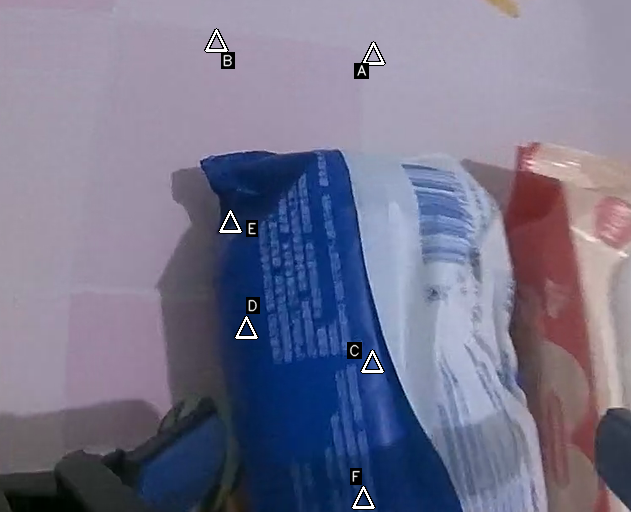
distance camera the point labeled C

13.0 cm.

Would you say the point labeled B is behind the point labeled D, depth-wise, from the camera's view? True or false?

True.

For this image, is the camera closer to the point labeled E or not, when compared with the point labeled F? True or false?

False.

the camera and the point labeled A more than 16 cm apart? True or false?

True.

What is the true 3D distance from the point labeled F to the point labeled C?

2.9 cm.

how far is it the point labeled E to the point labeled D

2.7 cm.

